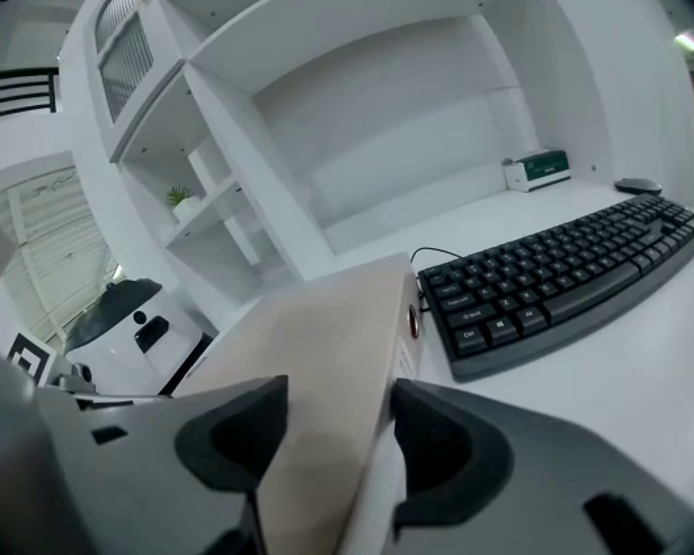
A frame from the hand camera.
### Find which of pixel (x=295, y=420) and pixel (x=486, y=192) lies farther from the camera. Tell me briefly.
Pixel (x=486, y=192), by depth.

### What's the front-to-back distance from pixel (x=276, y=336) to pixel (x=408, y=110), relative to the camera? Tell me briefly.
Something like 0.279 meters.

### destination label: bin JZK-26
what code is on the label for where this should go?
JZK-26

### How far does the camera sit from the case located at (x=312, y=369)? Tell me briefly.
Approximately 0.108 meters.

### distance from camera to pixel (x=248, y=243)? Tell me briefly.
About 0.663 meters from the camera.

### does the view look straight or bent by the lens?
bent, like a fisheye lens

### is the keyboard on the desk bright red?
no, it's black

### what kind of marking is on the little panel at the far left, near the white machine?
a black and white square pattern

